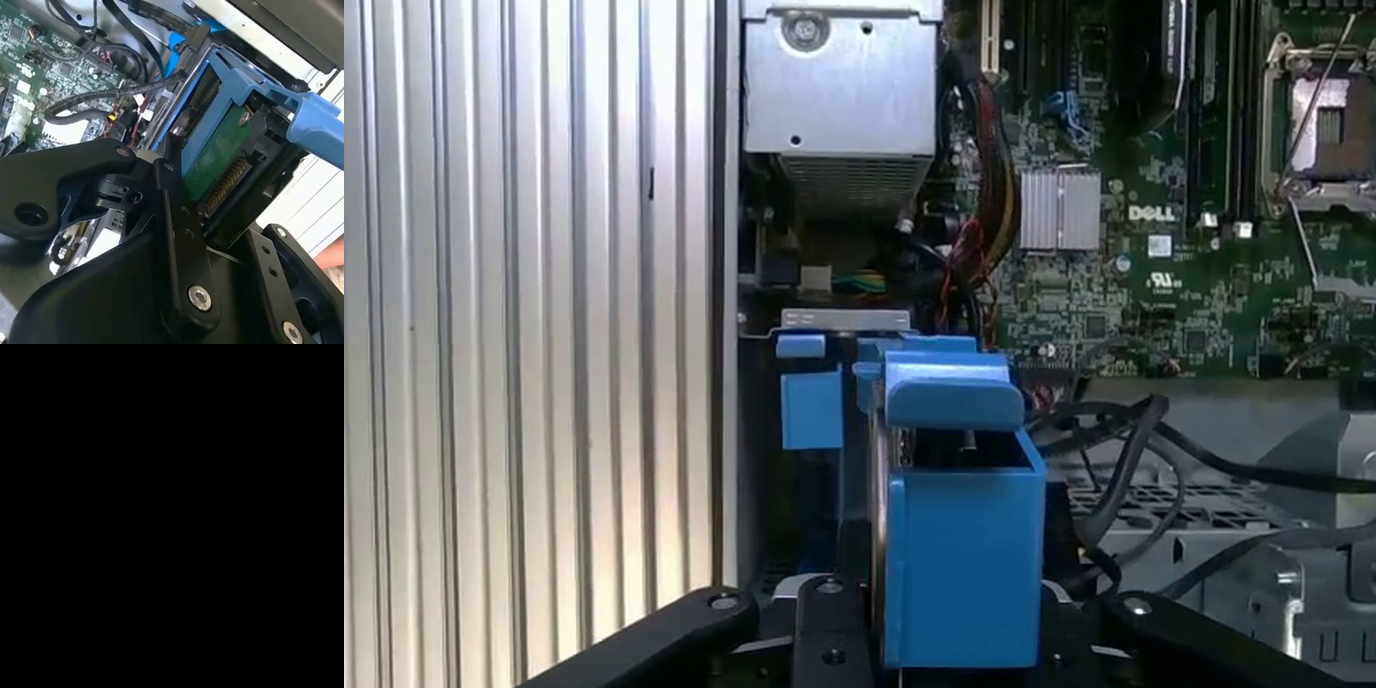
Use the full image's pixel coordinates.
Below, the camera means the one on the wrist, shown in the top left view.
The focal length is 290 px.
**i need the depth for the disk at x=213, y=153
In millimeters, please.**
about 113 mm

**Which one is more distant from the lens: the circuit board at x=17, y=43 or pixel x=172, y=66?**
the circuit board at x=17, y=43

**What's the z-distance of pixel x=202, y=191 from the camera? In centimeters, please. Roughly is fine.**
about 11 cm

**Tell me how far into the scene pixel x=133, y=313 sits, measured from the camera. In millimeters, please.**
about 63 mm

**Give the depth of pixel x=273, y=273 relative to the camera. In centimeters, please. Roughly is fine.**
about 9 cm

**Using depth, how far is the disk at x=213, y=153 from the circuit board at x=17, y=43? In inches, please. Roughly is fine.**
about 12 in

